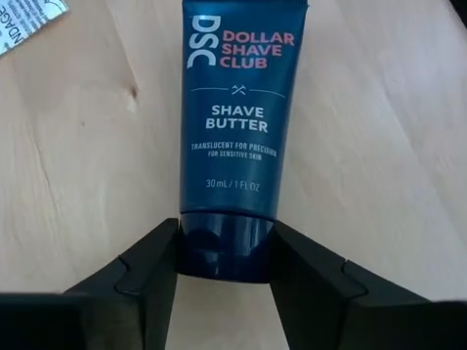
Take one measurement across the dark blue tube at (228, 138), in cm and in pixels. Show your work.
Actual size ≈ 3.3 cm
Edge pixels: (182, 138), (285, 140)
Size in the image = √((285 − 182)² + (140 − 138)²) = 103 px
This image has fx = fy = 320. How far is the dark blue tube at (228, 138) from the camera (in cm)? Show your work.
Depth = focal length × actual size / size in the image = 320 × 3.3 / 103 = 10.3 cm
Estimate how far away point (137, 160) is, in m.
0.128
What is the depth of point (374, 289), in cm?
6.1
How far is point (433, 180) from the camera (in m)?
0.123
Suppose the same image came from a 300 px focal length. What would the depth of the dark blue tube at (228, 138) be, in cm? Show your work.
Depth = focal length × actual size / size in the image = 300 × 3.3 / 103 = 9.6 cm
